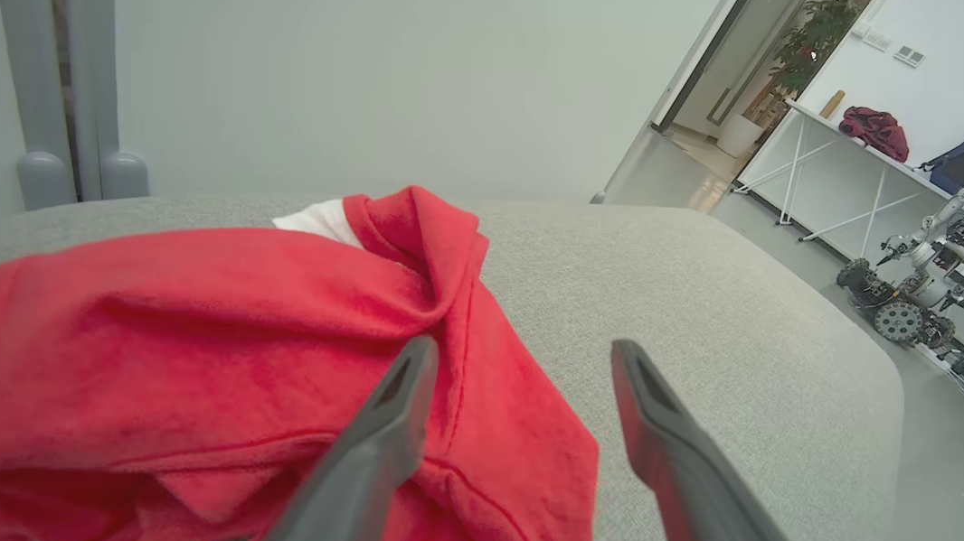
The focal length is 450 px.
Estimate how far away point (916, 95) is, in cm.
276.8
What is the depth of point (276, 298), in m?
0.107
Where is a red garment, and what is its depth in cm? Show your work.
Pixel: (866, 124)
Endpoints: (846, 112), (907, 144)
Size in pixels = √((907 − 846)² + (144 − 112)²) = 69 px
Physical size ≈ 42.9 cm
Depth = focal length × physical size / size in pixels = 450 × 42.9 / 69 = 279.8 cm
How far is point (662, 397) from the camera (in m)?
0.091
